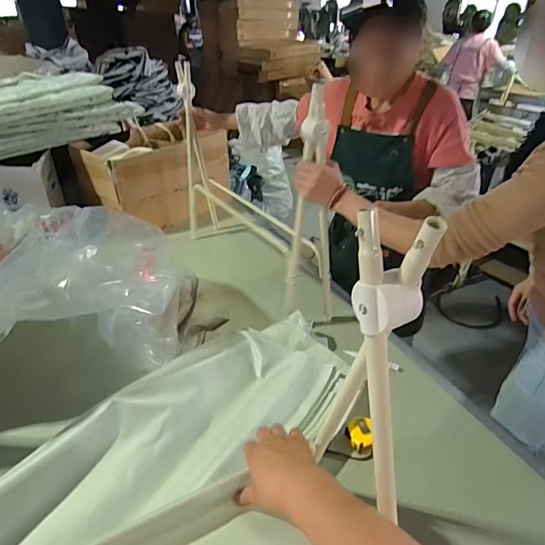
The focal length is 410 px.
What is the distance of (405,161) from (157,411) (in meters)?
0.871

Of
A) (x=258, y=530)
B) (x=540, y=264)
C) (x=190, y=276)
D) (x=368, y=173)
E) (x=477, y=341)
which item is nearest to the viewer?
(x=258, y=530)

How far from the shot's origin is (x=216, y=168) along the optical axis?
1.761 metres

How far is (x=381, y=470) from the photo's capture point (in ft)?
1.299

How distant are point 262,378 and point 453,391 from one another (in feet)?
1.414

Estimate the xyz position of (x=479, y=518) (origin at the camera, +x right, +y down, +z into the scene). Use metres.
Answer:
(0.349, 0.415, 0.687)

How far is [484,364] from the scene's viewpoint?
202.6 centimetres

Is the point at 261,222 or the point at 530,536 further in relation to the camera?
the point at 261,222

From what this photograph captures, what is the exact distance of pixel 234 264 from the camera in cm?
163.1

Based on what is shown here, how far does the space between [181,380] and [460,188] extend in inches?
33.32

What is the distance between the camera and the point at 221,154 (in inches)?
68.53

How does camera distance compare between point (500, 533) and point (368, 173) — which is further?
point (368, 173)

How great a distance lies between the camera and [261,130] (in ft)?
4.594

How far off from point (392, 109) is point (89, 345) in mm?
1105

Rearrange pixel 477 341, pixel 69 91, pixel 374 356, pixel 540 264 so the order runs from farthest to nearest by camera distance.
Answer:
1. pixel 477 341
2. pixel 69 91
3. pixel 540 264
4. pixel 374 356

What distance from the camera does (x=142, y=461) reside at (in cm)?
72.0

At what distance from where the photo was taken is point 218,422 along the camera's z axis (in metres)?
0.802

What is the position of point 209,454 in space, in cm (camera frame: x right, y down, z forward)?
(-11.5, 32.9, 73.8)

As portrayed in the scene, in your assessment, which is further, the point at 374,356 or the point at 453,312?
the point at 453,312

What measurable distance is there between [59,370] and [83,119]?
1.011 m

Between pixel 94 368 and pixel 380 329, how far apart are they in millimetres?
1135

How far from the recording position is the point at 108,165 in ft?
4.656

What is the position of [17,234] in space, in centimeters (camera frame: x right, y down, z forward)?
(-66.4, -9.9, 106.2)
